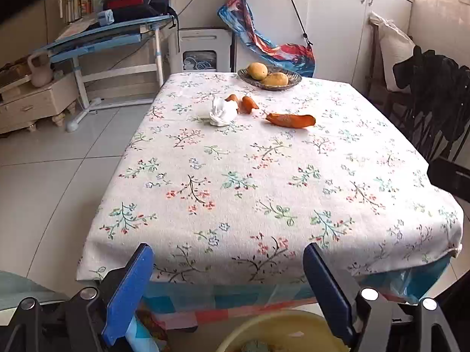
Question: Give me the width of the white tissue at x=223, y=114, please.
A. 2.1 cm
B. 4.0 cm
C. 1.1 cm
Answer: B

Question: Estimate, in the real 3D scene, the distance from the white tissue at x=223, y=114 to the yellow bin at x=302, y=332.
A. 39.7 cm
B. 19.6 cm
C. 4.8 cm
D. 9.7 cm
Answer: A

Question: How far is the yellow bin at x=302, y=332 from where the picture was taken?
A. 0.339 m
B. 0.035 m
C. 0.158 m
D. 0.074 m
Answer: A

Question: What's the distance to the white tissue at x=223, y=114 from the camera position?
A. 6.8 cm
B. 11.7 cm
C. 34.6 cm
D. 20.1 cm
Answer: C

